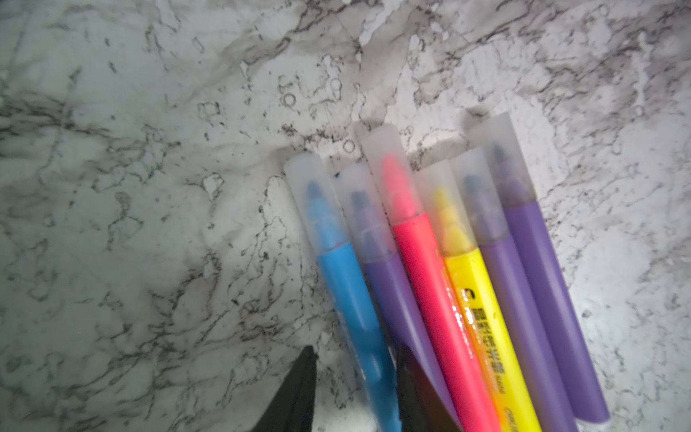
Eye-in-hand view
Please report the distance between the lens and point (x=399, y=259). Estimated at 4.0 in.
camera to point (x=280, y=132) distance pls It's about 4.0 in away.
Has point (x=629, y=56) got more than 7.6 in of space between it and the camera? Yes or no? No.
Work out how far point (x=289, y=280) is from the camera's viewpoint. 4.1 in, roughly.
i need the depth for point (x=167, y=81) 3.8 in.
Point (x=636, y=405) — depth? 4.6 in, roughly.
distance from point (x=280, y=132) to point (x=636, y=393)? They're about 8.1 in apart.
